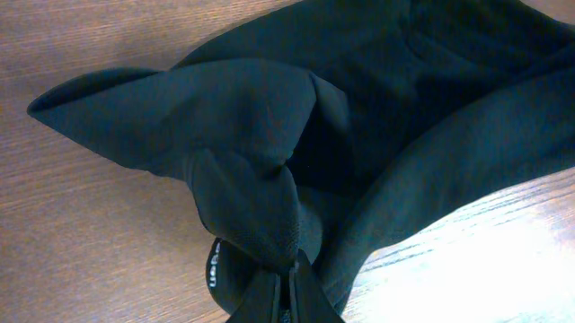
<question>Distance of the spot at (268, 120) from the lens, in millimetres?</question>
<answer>243 millimeters</answer>
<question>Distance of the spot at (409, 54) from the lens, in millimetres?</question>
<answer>299 millimeters</answer>
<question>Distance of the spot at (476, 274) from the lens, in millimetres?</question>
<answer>327 millimeters</answer>
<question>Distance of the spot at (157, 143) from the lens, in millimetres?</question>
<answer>229 millimeters</answer>
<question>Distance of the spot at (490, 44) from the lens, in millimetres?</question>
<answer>297 millimeters</answer>
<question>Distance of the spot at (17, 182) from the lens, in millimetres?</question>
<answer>238 millimeters</answer>
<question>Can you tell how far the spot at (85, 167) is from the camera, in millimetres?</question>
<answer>249 millimeters</answer>
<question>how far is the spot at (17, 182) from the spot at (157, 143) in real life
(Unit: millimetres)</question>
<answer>125 millimeters</answer>
